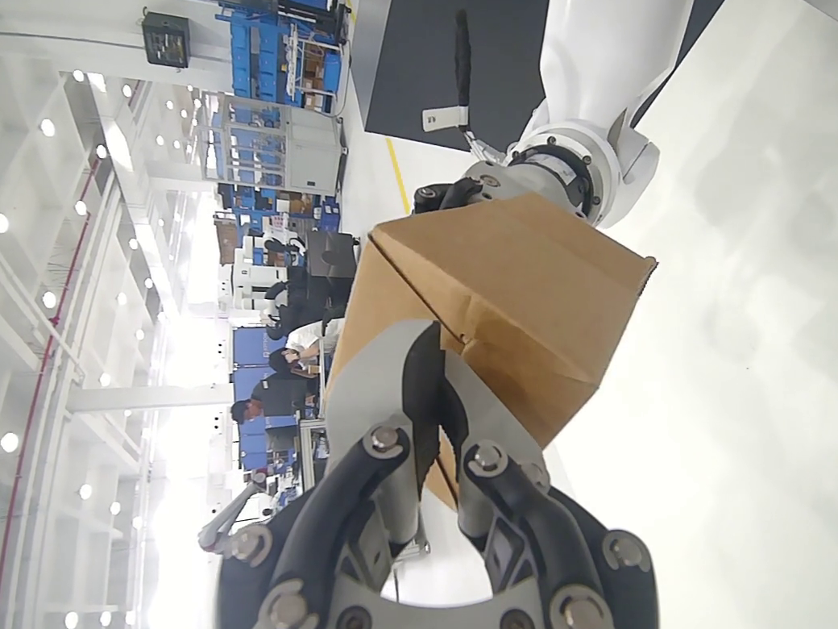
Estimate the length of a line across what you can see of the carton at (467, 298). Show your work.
True span ≈ 8.9 cm
Edge pixels: (358, 266), (618, 343)
Span in the image = √((618 − 358)² + (343 − 266)²) = 271 px
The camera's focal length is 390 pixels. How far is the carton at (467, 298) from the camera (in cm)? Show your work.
Depth = focal length × true span ÷ span in the image = 390 × 8.9 ÷ 271 = 12.8 cm
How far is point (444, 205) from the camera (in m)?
0.171
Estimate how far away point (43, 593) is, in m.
4.126
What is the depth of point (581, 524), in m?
0.079
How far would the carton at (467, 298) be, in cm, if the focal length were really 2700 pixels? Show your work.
Depth = focal length × true span ÷ span in the image = 2700 × 8.9 ÷ 271 = 88.7 cm
